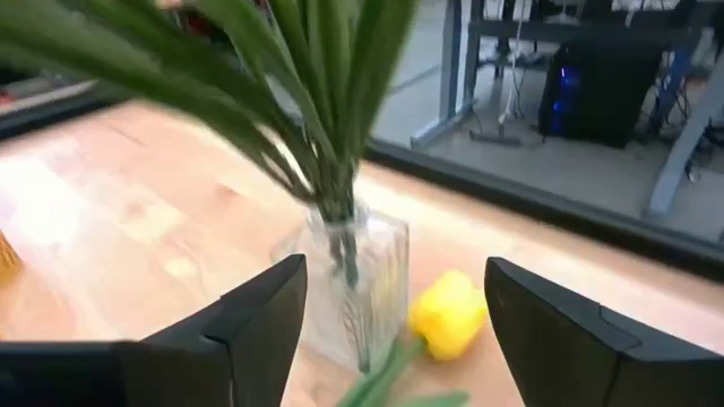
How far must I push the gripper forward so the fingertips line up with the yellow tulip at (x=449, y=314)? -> ~6.2 cm
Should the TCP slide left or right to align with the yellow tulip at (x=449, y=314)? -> right
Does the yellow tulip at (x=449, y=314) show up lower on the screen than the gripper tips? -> yes
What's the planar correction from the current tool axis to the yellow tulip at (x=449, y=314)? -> right 3.4 cm / down 6.5 cm
